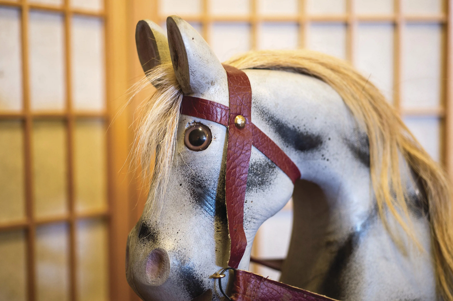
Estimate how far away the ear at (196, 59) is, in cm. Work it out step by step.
Edge pixels: (167, 17), (208, 88)
Actual span ≈ 8.2 cm
Span in pixels = √((208 - 167)² + (88 - 17)²) = 82 px
Focal length ≈ 750 px
Distance from the camera = focal length · actual span / span in pixels = 750 · 8.2 / 82 = 75.0 cm
